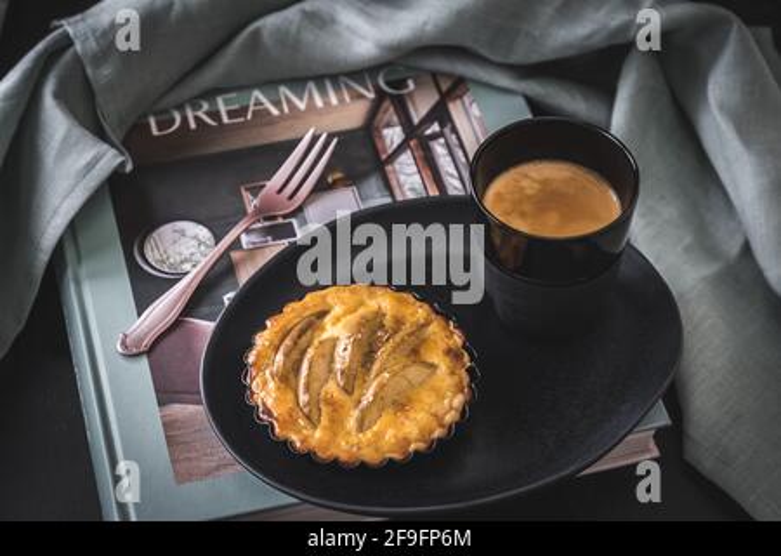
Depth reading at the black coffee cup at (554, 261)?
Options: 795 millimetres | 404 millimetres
795 millimetres

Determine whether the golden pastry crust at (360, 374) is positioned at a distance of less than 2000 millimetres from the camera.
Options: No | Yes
Yes

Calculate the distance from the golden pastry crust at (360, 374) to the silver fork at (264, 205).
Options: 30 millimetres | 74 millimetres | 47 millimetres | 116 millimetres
116 millimetres

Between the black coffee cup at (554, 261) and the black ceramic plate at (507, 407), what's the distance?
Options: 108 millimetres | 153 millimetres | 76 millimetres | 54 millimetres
76 millimetres

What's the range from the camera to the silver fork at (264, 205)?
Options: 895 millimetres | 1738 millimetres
895 millimetres

